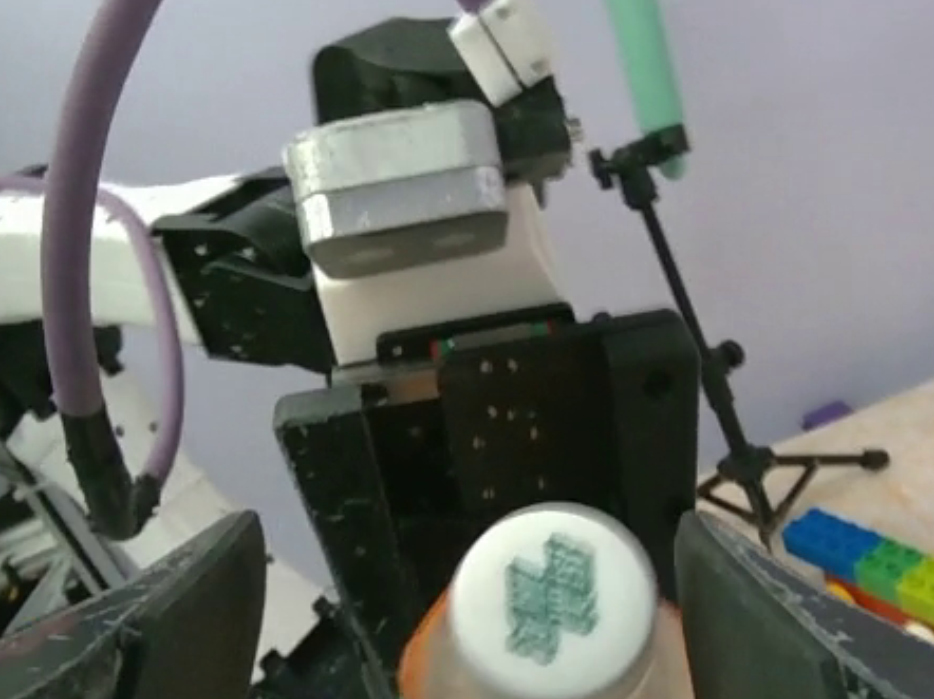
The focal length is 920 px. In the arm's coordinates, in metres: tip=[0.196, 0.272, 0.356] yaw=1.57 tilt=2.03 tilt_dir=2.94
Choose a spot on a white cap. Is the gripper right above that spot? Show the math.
White cap: pixel (554, 588)
Spot straight below the gripper: below the image
Error right in the image: about 0.012 m
Error up in the image: about -0.021 m (measured in the arm's xy plane; from this camera angle, the point appears above the landing spot)
Image right, in the arm's axes = (cos(yaw), sin(yaw)) = (cos(1.57), sin(1.57)) = (0.001, 1.000)
Image up, in the arm's axes = (-sin(yaw), cos(yaw)) = (-1.000, 0.001)
Move = error right * image right + error up * image up = 0.012 * (0.001, 1.000) + (-0.021) * (-1.000, 0.001) = (0.021, 0.012) m
New position = tip + move = (0.196, 0.272) + (0.021, 0.012) = (0.217, 0.284) m
Distance to move = sqrt(0.021^2 + 0.012^2) = 0.024 m
Lined up (within 0.02 m)? 0.024 >= 0.02, so no
